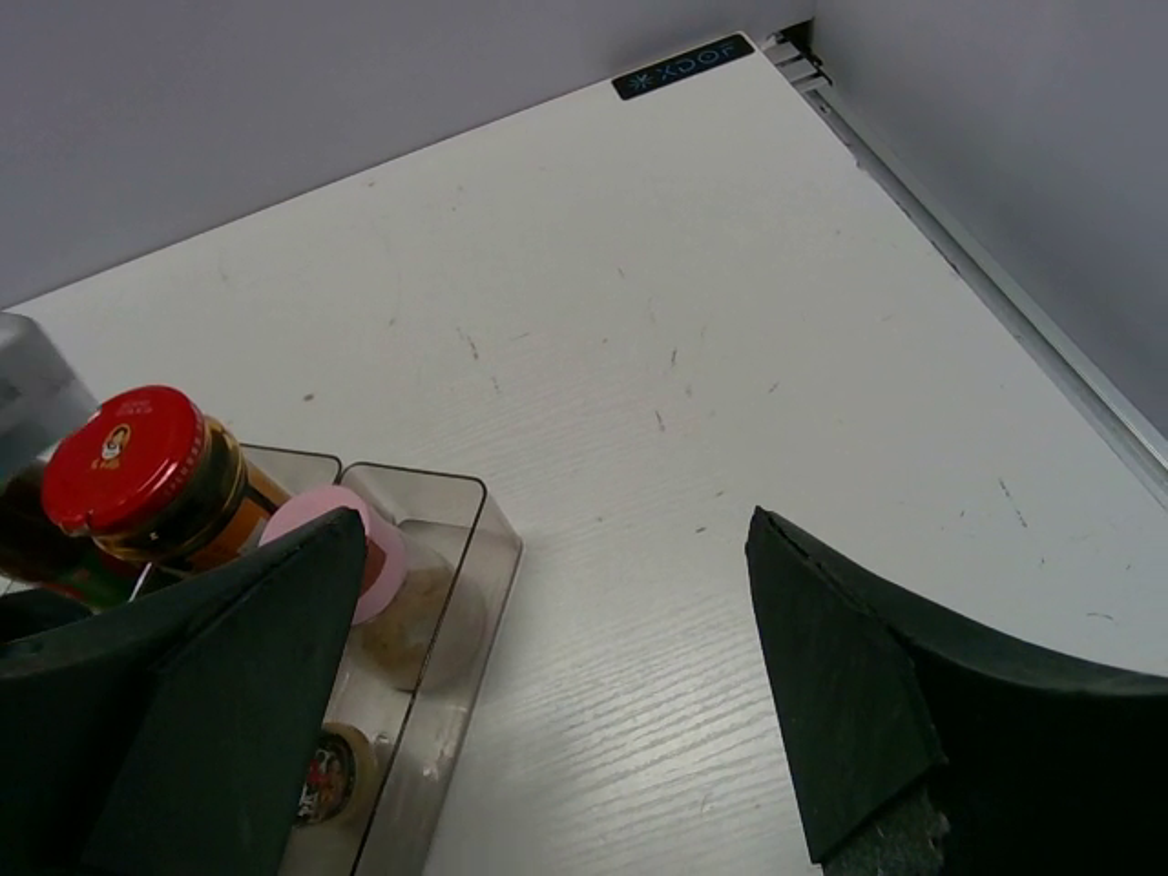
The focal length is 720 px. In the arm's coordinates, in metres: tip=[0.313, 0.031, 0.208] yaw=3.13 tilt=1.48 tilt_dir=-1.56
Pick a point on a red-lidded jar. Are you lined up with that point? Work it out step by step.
Red-lidded jar: at (125, 457)
Where the gripper would land, going straight down: (675, 731)
Gap right in the picture ≈ -0.187 m
Gap up in the picture ≈ 0.076 m
Picture right, in the arm's axes = (cos(yaw), sin(yaw)) = (cos(3.13), sin(3.13)) = (-1.000, 0.012)
Picture up, in the arm's axes = (-sin(yaw), cos(yaw)) = (-0.012, -1.000)
Move = gap right * picture right + gap up * picture up = -0.187 * (-1.000, 0.012) + 0.076 * (-0.012, -1.000) = (0.186, -0.078) m
Target = tip + move = (0.313, 0.031) + (0.186, -0.078) = (0.499, -0.047) m
Length of the move = sqrt(0.186^2 + (-0.078)^2) = 0.202 m
Lined up (within 0.02 m)? 0.202 >= 0.02, so no
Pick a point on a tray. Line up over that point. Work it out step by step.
Tray: at (479, 548)
Where the gripper would land, going straight down: (675, 731)
Gap right in the picture ≈ -0.078 m
Gap up in the picture ≈ 0.070 m
Picture right, in the arm's axes = (cos(yaw), sin(yaw)) = (cos(3.13), sin(3.13)) = (-1.000, 0.012)
Picture up, in the arm's axes = (-sin(yaw), cos(yaw)) = (-0.012, -1.000)
Move = gap right * picture right + gap up * picture up = -0.078 * (-1.000, 0.012) + 0.070 * (-0.012, -1.000) = (0.077, -0.071) m
Target = tip + move = (0.313, 0.031) + (0.077, -0.071) = (0.390, -0.040) m
Length of the move = sqrt(0.077^2 + (-0.071)^2) = 0.105 m
Lined up before moving (within 0.02 m)? 0.105 >= 0.02, so no
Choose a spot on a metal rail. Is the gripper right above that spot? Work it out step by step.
Metal rail: at (986, 292)
Where the gripper would land, going straight down: (675, 731)
Gap right in the picture ≈ 0.192 m
Gap up in the picture ≈ 0.236 m
Picture right, in the arm's axes = (cos(yaw), sin(yaw)) = (cos(3.13), sin(3.13)) = (-1.000, 0.012)
Picture up, in the arm's axes = (-sin(yaw), cos(yaw)) = (-0.012, -1.000)
Move = gap right * picture right + gap up * picture up = 0.192 * (-1.000, 0.012) + 0.236 * (-0.012, -1.000) = (-0.195, -0.234) m
Target = tip + move = (0.313, 0.031) + (-0.195, -0.234) = (0.118, -0.203) m
Length of the move = sqrt((-0.195)^2 + (-0.234)^2) = 0.305 m
Lined up (within 0.02 m)? 0.305 >= 0.02, so no
